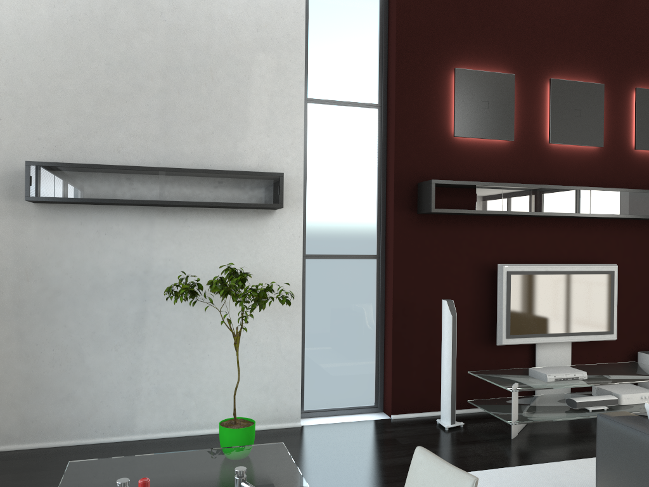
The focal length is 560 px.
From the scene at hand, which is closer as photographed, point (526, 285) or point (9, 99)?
point (9, 99)

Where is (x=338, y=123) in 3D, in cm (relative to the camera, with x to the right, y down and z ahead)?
(13, -117, 548)

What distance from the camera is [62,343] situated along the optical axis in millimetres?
4614

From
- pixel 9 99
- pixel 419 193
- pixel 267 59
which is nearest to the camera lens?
pixel 9 99

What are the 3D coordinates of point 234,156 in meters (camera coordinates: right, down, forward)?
(-0.80, -0.77, 4.99)

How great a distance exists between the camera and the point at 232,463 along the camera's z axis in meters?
2.42

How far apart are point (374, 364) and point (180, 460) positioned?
11.0ft

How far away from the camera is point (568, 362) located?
19.4ft

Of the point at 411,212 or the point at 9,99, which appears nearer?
the point at 9,99

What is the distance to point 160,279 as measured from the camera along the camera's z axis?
4.82 metres

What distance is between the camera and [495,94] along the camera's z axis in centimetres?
566

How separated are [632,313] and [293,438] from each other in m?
4.03

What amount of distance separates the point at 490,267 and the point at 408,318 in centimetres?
102

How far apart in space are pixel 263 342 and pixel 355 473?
4.79ft

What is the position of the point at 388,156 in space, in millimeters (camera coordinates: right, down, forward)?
(631, -858, 5571)

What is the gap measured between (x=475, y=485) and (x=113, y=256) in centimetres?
379

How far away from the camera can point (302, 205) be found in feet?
17.0

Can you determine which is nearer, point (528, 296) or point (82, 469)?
point (82, 469)

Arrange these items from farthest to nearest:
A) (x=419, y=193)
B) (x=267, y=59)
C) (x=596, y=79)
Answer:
(x=596, y=79)
(x=419, y=193)
(x=267, y=59)

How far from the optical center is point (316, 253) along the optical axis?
543 centimetres

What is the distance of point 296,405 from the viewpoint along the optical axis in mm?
5163

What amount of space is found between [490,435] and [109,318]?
344 centimetres

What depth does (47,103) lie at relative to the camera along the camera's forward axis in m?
4.57
